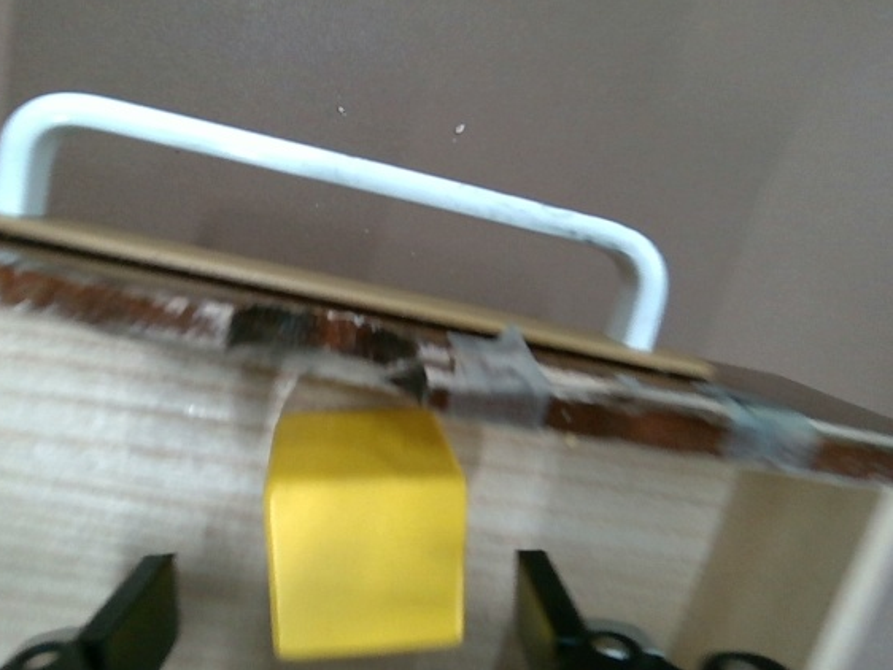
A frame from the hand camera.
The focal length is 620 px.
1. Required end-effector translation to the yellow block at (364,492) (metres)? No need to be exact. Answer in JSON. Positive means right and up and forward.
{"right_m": 0.01, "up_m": 0.03, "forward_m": -0.03}
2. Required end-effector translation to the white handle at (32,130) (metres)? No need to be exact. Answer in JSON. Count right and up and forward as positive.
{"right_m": -0.07, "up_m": 0.11, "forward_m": -0.02}
